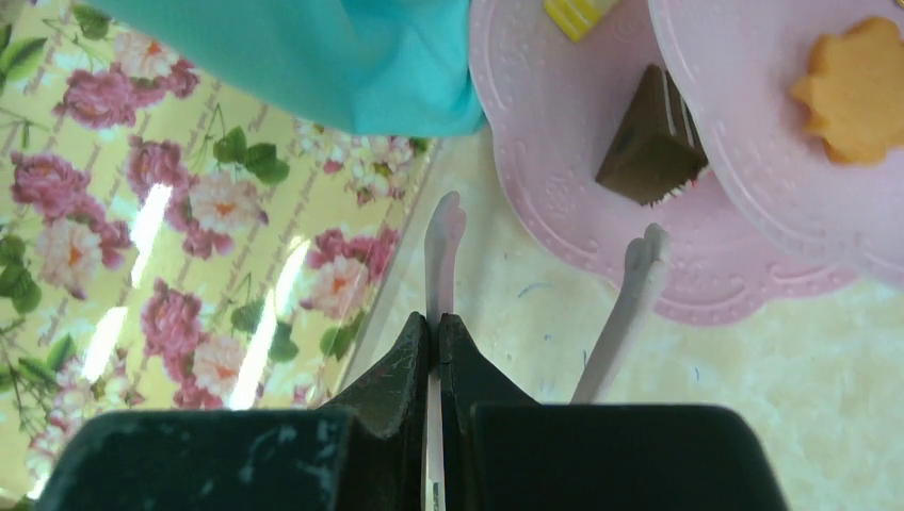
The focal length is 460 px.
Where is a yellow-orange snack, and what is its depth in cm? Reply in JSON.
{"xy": [852, 85], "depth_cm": 13.6}
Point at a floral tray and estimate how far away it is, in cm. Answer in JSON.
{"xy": [202, 213], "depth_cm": 22.3}
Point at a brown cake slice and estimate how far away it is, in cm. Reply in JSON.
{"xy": [654, 162], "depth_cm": 21.5}
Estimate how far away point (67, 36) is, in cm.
21.6
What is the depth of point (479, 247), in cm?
24.4
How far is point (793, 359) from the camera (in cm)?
26.7
